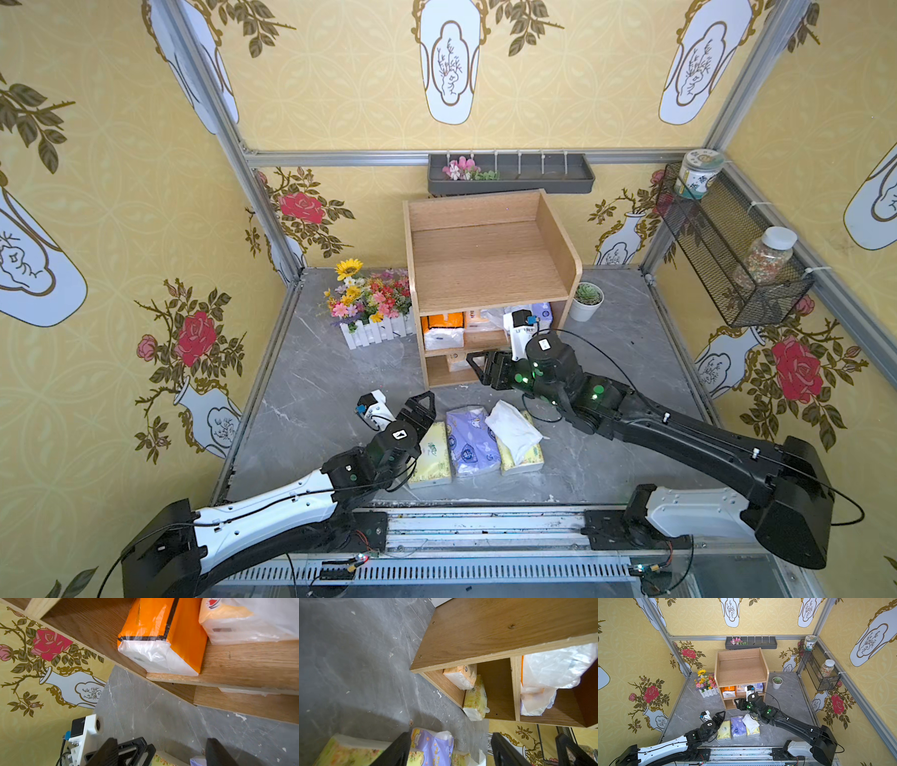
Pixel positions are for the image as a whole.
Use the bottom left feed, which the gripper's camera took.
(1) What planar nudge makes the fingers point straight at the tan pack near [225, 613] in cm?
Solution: 5.6 centimetres to the right, 6.4 centimetres up
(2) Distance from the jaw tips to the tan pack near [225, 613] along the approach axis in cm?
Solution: 6.9 centimetres
